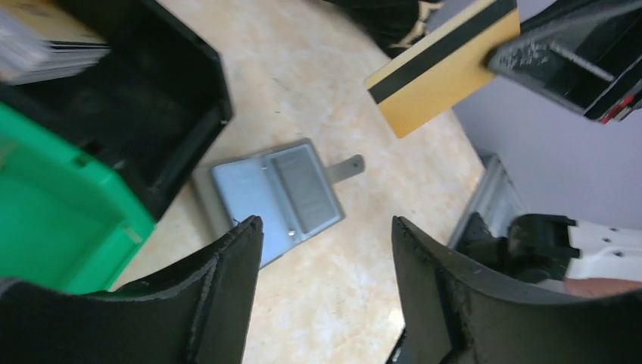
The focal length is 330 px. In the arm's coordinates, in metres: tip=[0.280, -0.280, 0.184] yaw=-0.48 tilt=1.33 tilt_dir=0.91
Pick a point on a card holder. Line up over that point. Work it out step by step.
Card holder: at (273, 197)
Where the gripper would land: (207, 269)
Gap right in the picture: about 0.050 m
Gap up in the picture: about 0.071 m
Picture right, in the arm's axes = (cos(yaw), sin(yaw)) = (cos(-0.48), sin(-0.48)) = (0.887, -0.462)
Picture up, in the arm's axes = (-sin(yaw), cos(yaw)) = (0.462, 0.887)
Move = gap right * picture right + gap up * picture up = 0.050 * (0.887, -0.462) + 0.071 * (0.462, 0.887) = (0.077, 0.040) m
New position = tip + move = (0.280, -0.280) + (0.077, 0.040) = (0.357, -0.240) m
Length of the move = sqrt(0.077^2 + 0.040^2) = 0.087 m
Lined up before the move (within 0.02 m)? 0.087 >= 0.02, so no
